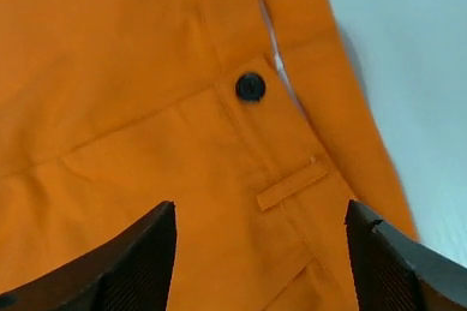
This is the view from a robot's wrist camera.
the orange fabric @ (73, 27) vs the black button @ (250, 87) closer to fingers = the black button
